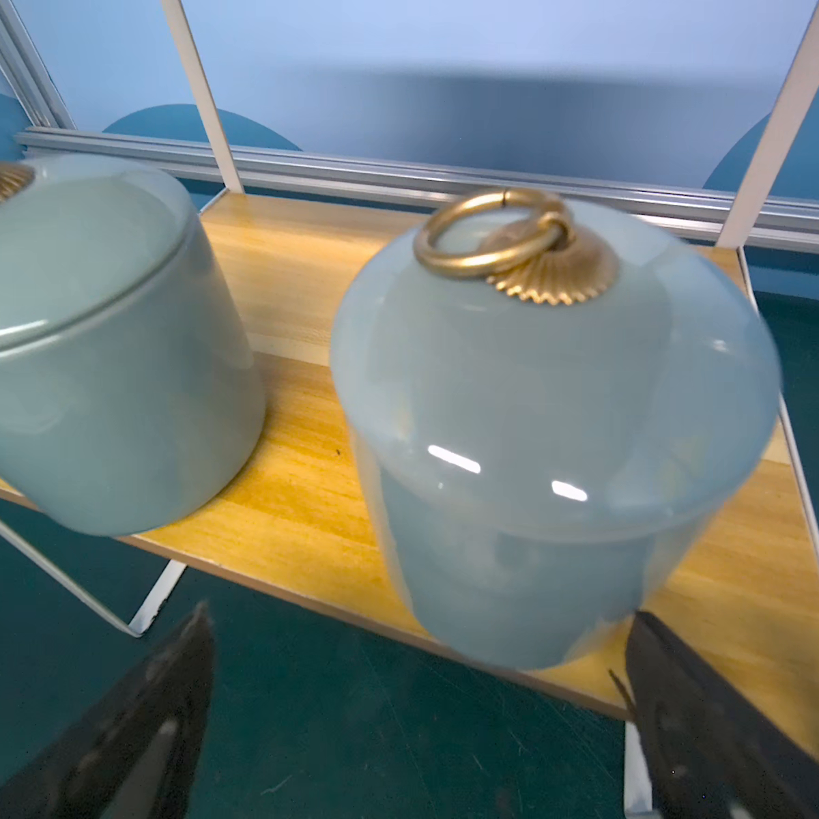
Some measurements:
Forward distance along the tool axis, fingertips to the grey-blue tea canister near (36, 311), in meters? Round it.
~0.03 meters
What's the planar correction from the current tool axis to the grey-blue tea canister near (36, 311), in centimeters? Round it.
left 8 centimeters; up 6 centimeters
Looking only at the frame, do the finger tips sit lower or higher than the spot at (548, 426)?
lower
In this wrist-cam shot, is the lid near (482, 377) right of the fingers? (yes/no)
yes
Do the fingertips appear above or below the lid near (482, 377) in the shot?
below
